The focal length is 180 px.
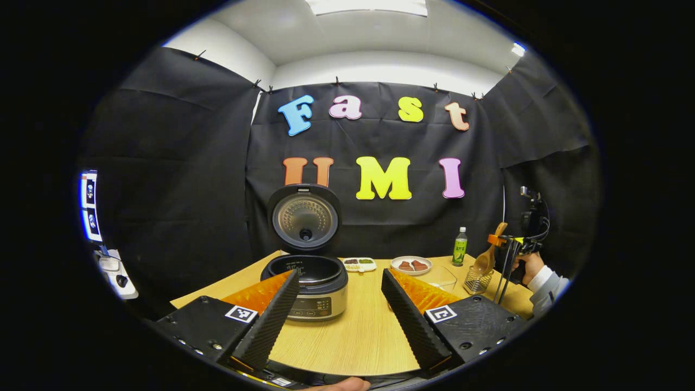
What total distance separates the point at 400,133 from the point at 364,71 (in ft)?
2.262

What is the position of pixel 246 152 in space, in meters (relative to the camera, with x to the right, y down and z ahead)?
(-0.647, -0.328, 0.948)

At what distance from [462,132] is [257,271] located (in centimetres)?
149.5

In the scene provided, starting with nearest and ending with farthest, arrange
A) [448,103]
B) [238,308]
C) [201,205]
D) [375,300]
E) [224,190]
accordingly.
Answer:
1. [238,308]
2. [375,300]
3. [201,205]
4. [224,190]
5. [448,103]

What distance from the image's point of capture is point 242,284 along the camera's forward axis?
44.9cm

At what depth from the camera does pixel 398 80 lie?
98.5cm

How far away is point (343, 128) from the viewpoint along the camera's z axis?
3.334ft

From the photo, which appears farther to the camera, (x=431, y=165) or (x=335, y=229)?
(x=431, y=165)

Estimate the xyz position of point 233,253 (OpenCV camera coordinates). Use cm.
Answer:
(-68.1, 38.0, 82.6)

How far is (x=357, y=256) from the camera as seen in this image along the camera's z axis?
0.992m

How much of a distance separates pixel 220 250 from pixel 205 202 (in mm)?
316

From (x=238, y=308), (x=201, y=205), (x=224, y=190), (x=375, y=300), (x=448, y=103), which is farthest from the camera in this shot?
(x=448, y=103)

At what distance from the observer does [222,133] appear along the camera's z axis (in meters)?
0.745

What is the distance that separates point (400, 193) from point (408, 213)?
0.486 ft

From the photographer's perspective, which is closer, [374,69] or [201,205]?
[201,205]

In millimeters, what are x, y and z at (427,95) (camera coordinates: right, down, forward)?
(592, -856, 961)

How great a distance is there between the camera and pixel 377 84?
97.7cm

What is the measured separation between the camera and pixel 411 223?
981 mm

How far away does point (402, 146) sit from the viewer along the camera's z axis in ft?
3.299

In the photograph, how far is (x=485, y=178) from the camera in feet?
2.878

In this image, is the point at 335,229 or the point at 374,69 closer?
the point at 335,229

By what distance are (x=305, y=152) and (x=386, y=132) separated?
1.731ft

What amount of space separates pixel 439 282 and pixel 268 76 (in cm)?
189.7
